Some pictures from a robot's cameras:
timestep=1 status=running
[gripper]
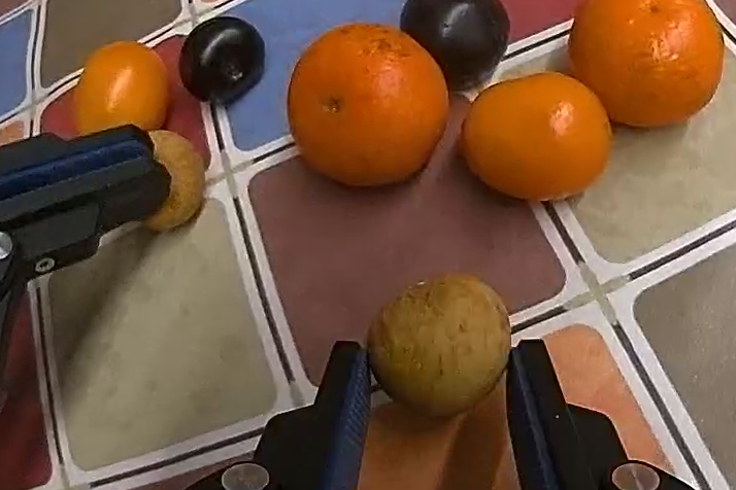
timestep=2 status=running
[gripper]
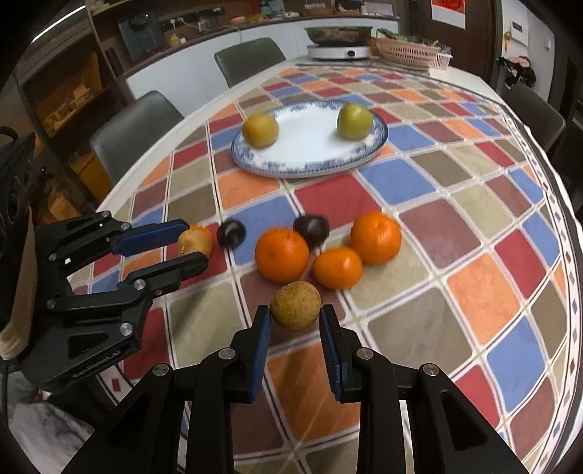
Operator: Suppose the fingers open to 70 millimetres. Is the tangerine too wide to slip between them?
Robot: no
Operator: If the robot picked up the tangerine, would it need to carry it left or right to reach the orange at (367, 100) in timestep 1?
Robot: left
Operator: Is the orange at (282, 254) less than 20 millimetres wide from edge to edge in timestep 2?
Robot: no
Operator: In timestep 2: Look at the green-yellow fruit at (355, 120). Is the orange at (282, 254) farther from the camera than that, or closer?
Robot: closer
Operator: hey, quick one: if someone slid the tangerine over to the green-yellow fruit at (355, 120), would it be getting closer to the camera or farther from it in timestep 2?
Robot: farther
